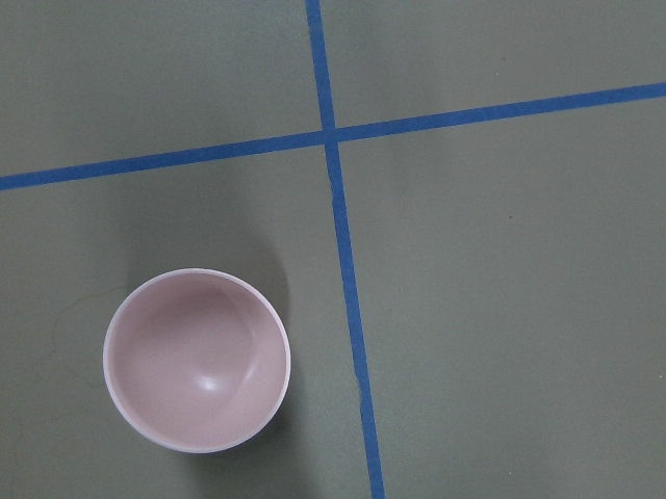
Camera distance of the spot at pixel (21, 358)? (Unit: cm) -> Around 36.6 cm
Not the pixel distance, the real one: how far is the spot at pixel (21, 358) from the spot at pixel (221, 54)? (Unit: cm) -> Around 27.6 cm
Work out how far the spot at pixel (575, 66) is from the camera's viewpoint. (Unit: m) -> Around 0.353 m
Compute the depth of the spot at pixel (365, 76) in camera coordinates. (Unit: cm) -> Around 35.3 cm
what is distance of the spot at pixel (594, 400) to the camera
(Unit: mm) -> Around 369 mm
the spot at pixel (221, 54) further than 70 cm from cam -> No
